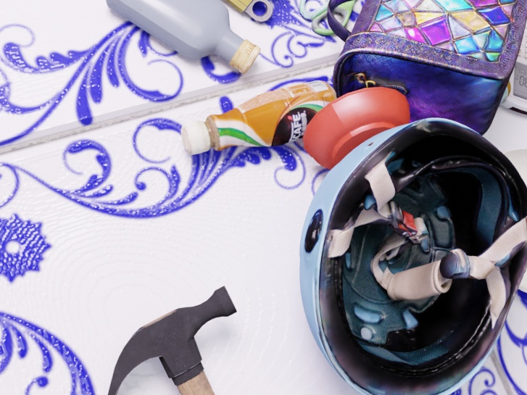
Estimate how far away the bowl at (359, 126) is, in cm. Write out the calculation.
Endpoints: (306, 151), (403, 94)
Real size ≈ 12.0 cm
Size in pixels = √((403 - 306)² + (151 - 94)²) = 113 px
Focal length ≈ 670 px
Distance = focal length · real size / size in pixels = 670 · 12.0 / 113 = 71.2 cm
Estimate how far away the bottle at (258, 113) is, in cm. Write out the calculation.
Endpoints: (183, 144), (336, 97)
Real size ≈ 16.9 cm
Size in pixels = √((336 - 183)² + (144 - 97)²) = 160 px
Distance = focal length · real size / size in pixels = 670 · 16.9 / 160 = 70.8 cm
